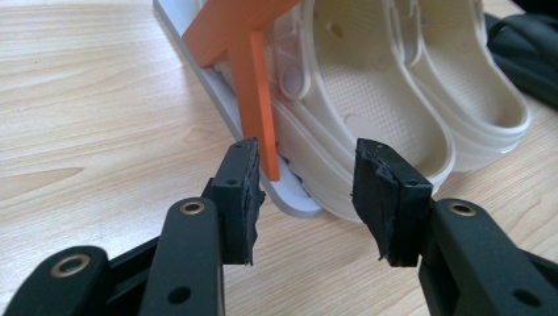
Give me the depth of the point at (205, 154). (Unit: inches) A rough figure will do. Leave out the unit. 8
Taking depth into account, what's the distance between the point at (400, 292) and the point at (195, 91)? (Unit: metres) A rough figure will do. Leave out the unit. 0.20
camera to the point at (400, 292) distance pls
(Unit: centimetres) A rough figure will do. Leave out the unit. 18
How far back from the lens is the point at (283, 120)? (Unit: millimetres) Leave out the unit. 179
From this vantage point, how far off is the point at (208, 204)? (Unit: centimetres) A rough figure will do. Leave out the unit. 8
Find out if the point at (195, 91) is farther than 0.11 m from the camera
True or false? True.
